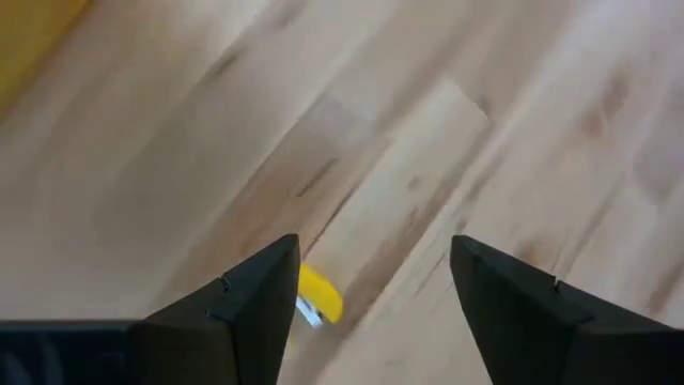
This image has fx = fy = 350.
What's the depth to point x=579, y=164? 211 millimetres
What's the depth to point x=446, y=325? 191 millimetres
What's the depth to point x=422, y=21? 179 millimetres
